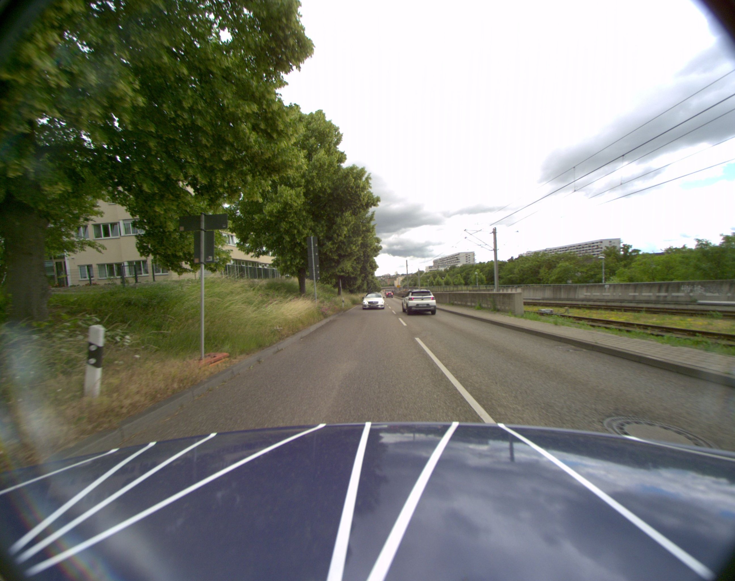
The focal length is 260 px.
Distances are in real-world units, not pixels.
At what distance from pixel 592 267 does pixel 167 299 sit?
76.2 meters

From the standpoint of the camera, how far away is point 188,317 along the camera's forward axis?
7.97 meters

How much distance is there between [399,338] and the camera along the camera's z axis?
8744 millimetres

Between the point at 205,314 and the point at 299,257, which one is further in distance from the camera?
the point at 299,257

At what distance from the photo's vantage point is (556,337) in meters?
7.47

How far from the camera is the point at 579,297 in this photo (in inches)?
879

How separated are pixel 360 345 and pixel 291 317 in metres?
2.73

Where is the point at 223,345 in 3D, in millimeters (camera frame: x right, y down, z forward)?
(-3800, 1364, 6734)

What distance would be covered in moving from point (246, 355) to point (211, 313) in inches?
148

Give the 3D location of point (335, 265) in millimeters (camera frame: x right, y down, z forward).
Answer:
(-2390, -1950, 18340)

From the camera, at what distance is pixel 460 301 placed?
1965 cm

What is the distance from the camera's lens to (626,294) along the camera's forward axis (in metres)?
18.5

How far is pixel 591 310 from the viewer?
17541 millimetres

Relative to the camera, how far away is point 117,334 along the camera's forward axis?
6428mm

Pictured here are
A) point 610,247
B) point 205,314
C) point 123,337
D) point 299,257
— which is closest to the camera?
point 123,337

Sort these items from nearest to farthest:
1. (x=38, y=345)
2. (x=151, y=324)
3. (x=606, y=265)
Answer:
(x=38, y=345) → (x=151, y=324) → (x=606, y=265)

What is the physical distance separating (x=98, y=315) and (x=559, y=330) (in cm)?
1351

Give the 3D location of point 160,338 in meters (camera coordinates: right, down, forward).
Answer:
(-5.83, 1.25, 7.21)

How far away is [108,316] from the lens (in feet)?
23.0

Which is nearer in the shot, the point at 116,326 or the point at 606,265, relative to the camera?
the point at 116,326

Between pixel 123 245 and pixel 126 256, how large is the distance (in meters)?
0.97

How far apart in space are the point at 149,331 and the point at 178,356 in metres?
2.96
